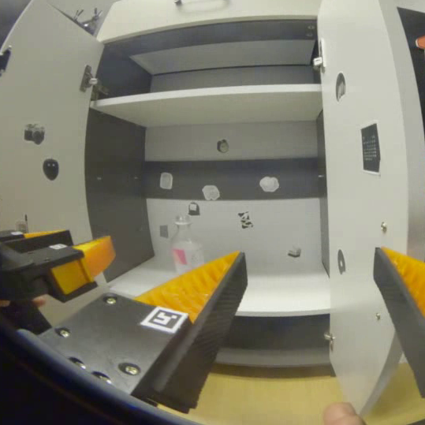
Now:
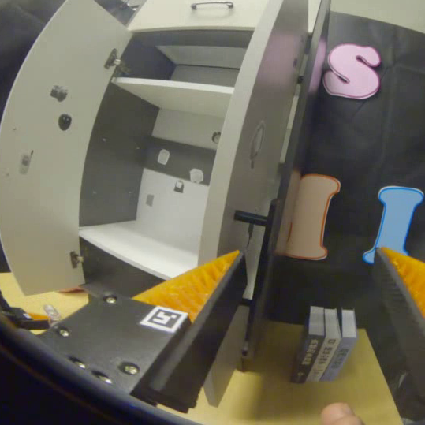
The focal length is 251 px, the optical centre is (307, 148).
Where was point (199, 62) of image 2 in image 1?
[181, 67]
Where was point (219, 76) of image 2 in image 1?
[208, 79]
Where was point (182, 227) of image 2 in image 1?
[209, 251]
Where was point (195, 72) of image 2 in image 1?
[178, 80]
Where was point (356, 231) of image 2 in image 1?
hidden
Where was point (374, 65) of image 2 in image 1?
hidden
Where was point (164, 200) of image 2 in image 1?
[180, 228]
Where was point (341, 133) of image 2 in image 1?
hidden
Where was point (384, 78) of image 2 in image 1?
hidden
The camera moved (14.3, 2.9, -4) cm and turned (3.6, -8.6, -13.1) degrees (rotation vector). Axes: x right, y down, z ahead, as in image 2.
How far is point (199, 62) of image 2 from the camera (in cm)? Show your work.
Match in image 1: (181, 67)
Lens distortion: too large to triangulate
Depth ≈ 68.4 cm
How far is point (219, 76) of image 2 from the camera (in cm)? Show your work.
Match in image 1: (208, 79)
Lens distortion: too large to triangulate
Depth ≈ 71.2 cm
